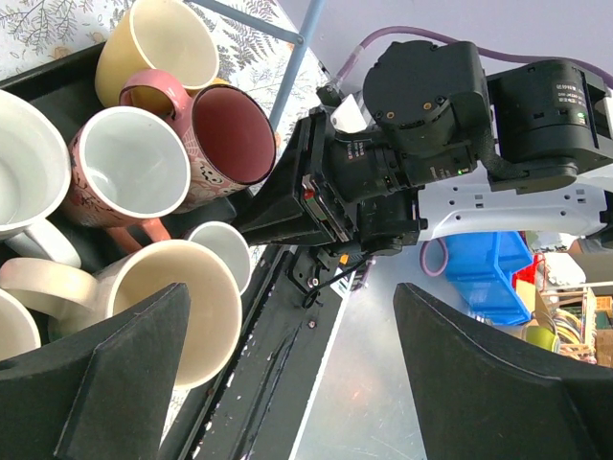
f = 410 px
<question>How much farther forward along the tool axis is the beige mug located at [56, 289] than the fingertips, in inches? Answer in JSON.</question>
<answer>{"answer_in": 1.4}</answer>
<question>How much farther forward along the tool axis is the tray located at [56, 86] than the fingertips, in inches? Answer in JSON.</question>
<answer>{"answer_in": 9.6}</answer>
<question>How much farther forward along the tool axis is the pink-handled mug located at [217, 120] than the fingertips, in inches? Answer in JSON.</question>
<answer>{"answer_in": 8.5}</answer>
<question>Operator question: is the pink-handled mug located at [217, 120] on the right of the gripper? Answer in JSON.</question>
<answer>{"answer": false}</answer>
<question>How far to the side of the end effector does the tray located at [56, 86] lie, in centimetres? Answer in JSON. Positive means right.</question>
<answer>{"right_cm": -20.9}</answer>
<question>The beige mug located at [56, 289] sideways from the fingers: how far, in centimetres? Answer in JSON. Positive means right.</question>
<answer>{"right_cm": -12.8}</answer>
